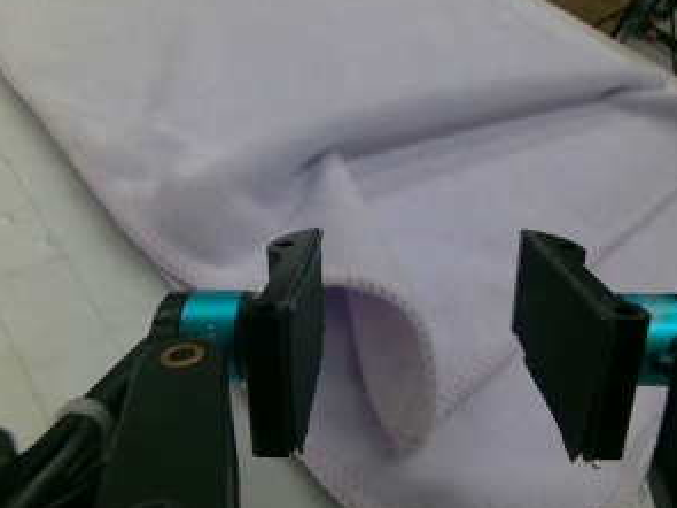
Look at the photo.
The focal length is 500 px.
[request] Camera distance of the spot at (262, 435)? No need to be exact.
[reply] 3 in.
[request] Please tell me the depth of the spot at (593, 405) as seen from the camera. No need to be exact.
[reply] 3 in.
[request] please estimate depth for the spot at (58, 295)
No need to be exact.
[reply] 6 in.
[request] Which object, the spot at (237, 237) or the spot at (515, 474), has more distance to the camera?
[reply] The spot at (237, 237).
